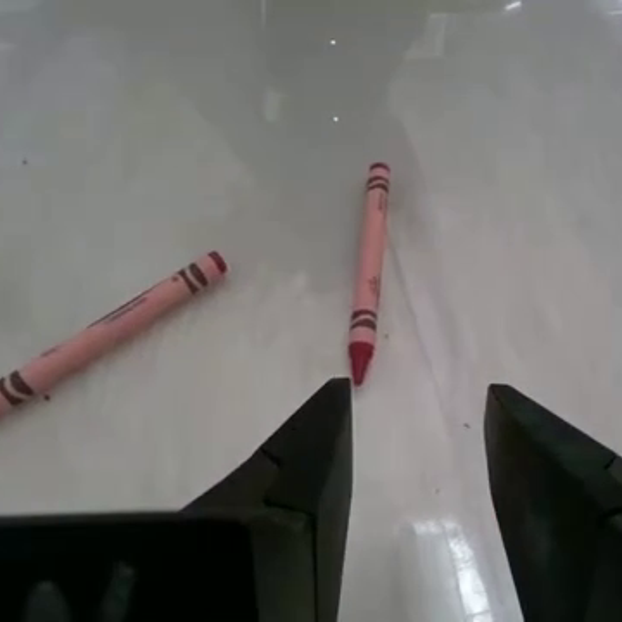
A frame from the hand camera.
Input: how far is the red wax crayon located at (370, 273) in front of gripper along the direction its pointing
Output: About 9.1 cm.
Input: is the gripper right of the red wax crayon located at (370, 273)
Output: Yes.
